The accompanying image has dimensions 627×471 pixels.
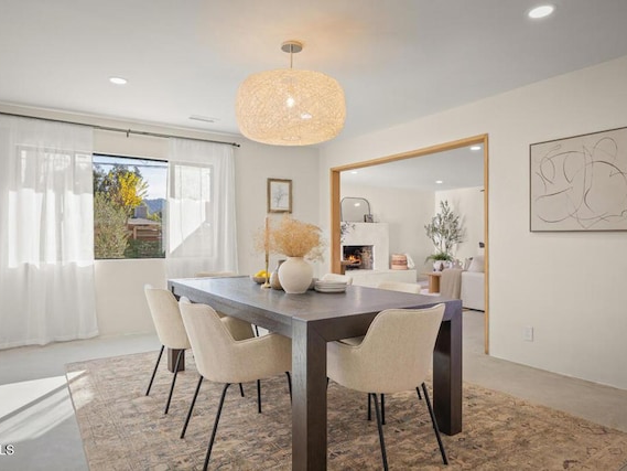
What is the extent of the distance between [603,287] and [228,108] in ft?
12.3

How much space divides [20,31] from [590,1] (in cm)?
352

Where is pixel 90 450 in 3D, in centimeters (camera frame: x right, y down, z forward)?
(-116, 112, 226)

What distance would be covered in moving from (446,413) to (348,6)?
2375 millimetres

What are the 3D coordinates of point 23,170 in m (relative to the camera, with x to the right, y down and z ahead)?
(-2.94, -0.66, 4.42)

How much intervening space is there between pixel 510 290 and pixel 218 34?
3.23 m

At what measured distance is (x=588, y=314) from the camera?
337 cm

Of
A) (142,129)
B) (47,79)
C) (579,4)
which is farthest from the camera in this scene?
(142,129)

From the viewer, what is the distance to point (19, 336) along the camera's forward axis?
14.5ft

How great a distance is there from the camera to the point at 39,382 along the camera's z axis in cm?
336

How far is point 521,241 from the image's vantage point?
3.84 meters

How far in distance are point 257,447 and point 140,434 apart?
0.70m

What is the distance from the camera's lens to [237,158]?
18.9 feet

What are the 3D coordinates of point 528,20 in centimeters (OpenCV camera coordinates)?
(132, -132, 264)

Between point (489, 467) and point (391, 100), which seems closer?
point (489, 467)

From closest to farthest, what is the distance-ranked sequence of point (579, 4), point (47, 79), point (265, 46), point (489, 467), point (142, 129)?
point (489, 467)
point (579, 4)
point (265, 46)
point (47, 79)
point (142, 129)

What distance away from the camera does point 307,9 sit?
251 cm

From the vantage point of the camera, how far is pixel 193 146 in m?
5.35

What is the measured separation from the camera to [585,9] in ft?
8.24

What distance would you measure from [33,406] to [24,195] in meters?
2.42

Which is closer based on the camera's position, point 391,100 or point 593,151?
point 593,151

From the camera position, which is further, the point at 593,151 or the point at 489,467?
the point at 593,151

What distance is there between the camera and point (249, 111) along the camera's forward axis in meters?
2.93
